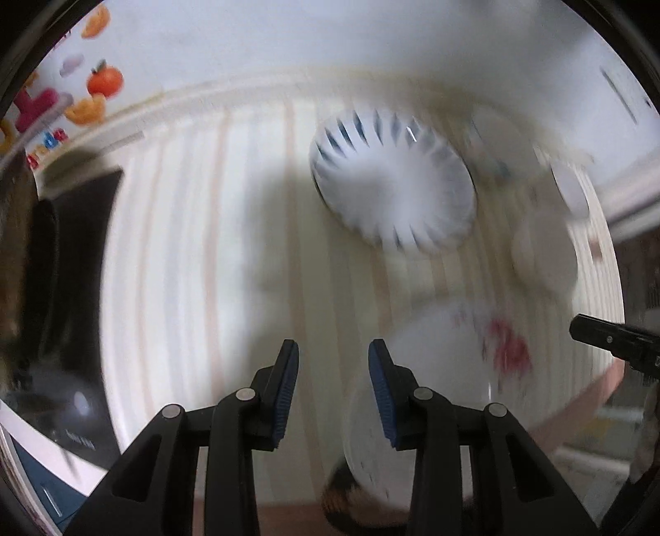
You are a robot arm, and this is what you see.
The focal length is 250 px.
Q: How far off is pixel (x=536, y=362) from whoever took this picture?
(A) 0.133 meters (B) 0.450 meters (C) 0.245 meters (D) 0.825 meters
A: C
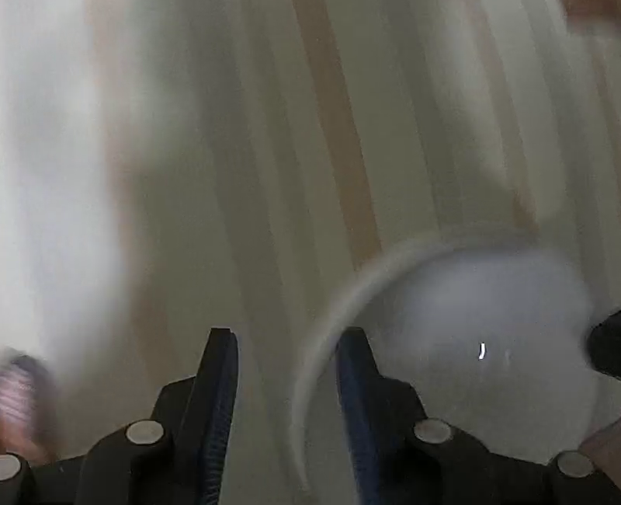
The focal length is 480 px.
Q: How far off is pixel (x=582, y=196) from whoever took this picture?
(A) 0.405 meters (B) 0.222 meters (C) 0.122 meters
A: B
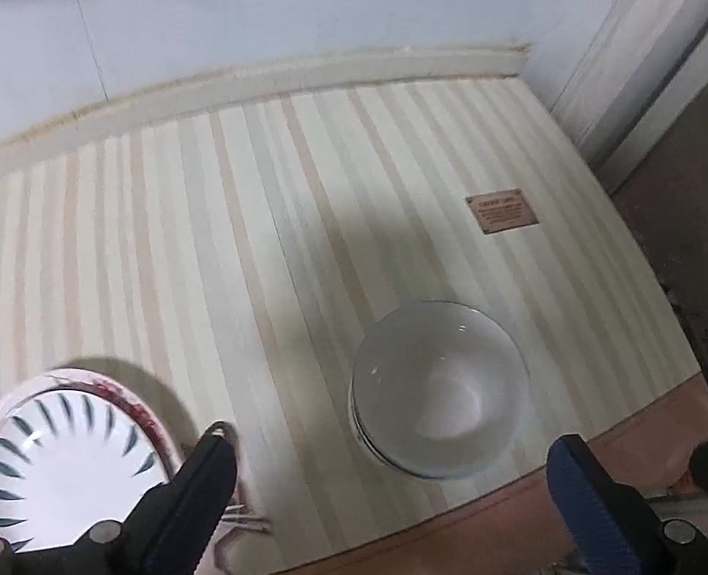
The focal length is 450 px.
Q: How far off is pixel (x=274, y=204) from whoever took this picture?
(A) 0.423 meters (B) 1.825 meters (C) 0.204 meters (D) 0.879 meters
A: A
